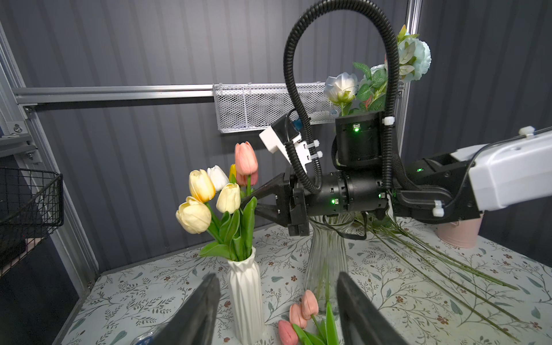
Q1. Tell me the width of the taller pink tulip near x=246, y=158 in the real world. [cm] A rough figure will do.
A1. It measures about 3cm.

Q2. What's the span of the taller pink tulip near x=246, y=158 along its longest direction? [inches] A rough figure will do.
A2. About 2in.

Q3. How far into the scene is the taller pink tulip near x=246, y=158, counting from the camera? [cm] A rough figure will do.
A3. I'd estimate 30cm.

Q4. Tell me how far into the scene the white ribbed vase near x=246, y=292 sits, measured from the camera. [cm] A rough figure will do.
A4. Around 34cm.

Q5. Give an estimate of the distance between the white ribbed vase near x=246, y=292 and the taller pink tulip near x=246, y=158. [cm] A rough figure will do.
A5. It comes to 22cm.

